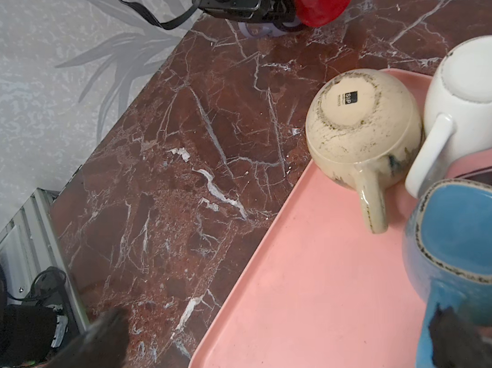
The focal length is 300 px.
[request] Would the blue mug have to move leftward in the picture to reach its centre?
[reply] yes
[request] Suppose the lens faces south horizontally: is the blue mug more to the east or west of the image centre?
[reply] west
